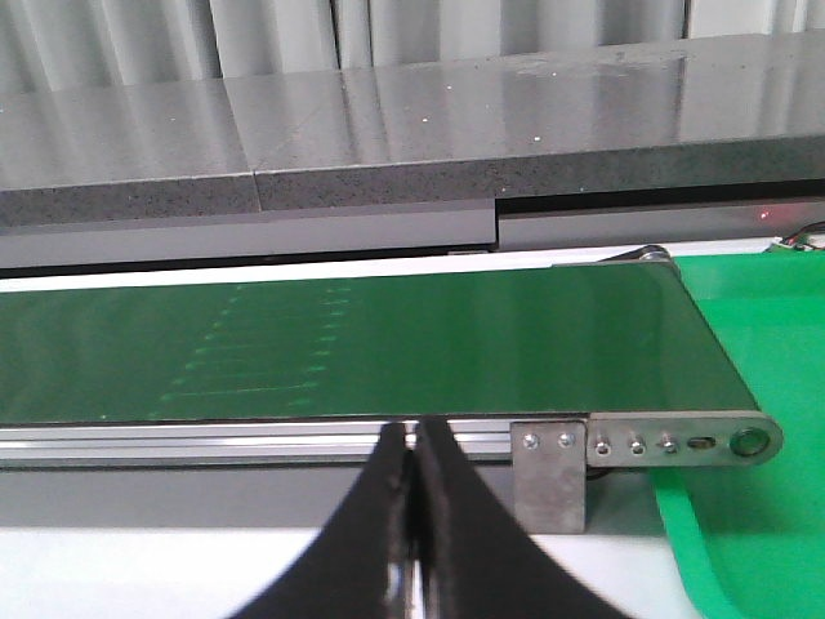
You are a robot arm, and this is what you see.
Input: Distance, please: fingertips to the end bracket.
Output: 8.0 inches
Input: On which side, left or right, of the fingers is the green tray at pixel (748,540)?
Output: Right
Input: Looking down the gripper's axis, how far ahead of the tips is the green tray?
Output: 5.7 inches
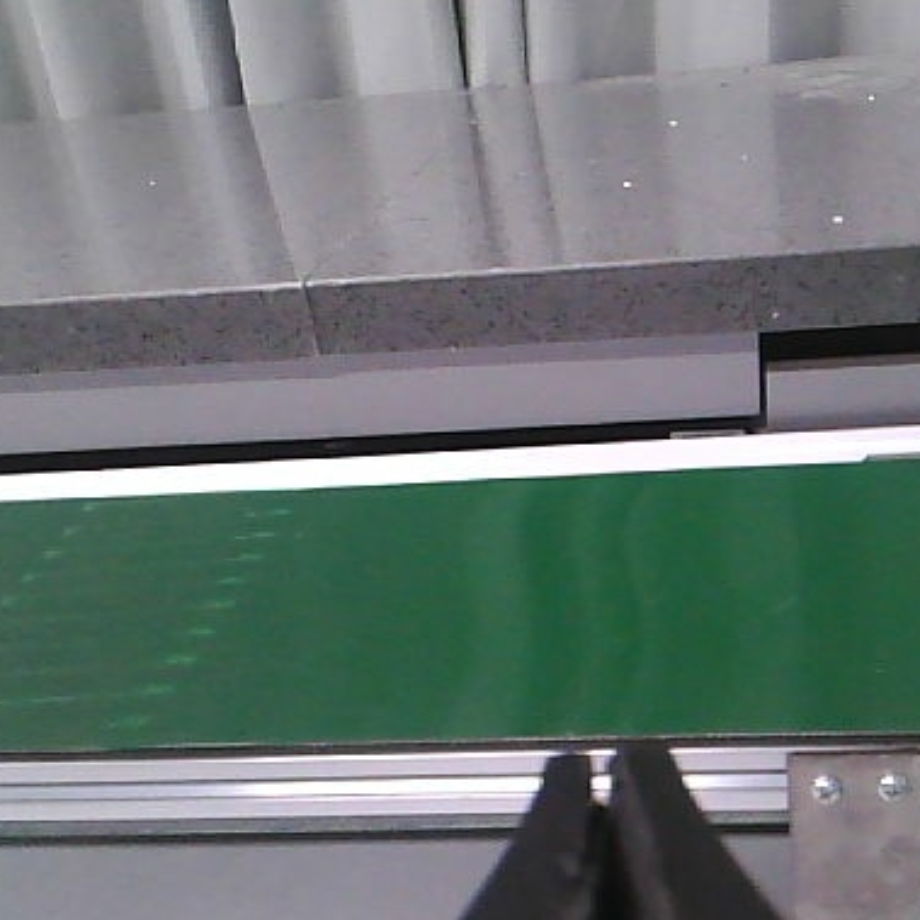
Input: Distance, please: fingertips to the metal bracket.
Output: 7.9 inches
Input: On which side, left or right, of the fingers is the green conveyor belt?
Output: Left
Input: Looking down the gripper's axis, how far ahead of the tips is the green conveyor belt?
Output: 8.8 inches
